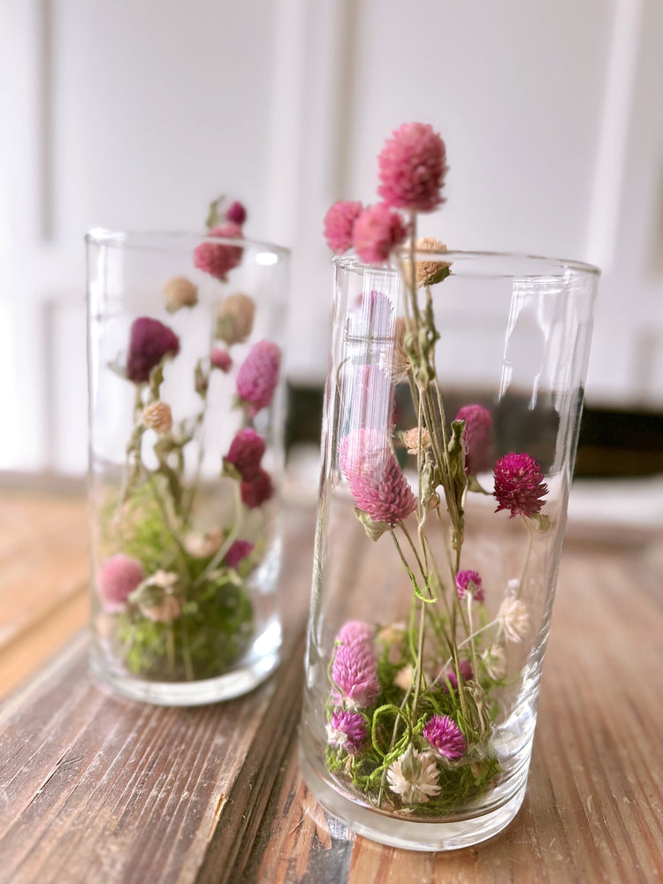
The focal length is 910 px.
**Question:** Planning a pinch grasp on the pink globe amaranth flower near (376, 477): how wide is it? Roughly is fine.
**Answer:** 0.02 m

**Question:** Estimate the actual length of the clear glass vase near (438, 538). Roughly is fine.
**Answer:** 0.22 m

**Question:** what length is the glass vase rim near (478, 257)
Roughly is fine.
**Answer:** 0.09 m

**Question:** How wide is the clear glass vase near (438, 538), so I know how far to open the claw? Roughly is fine.
**Answer:** 0.09 m

**Question:** How far back from the lens is the glass vase rim near (478, 257)? Roughly is fine.
**Answer:** 0.31 m

**Question:** Can I get the width of the magenta globe amaranth flower near (413, 168)? Roughly is fine.
**Answer:** 0.02 m

**Question:** Between the clear glass vase near (438, 538) and the glass vase rim near (478, 257), how far is it? Roughly is fine.
**Answer:** 0.11 m

**Question:** If you measured the pink globe amaranth flower near (376, 477) with a tape, what would you get along its longest side? Roughly is fine.
**Answer:** 0.03 m

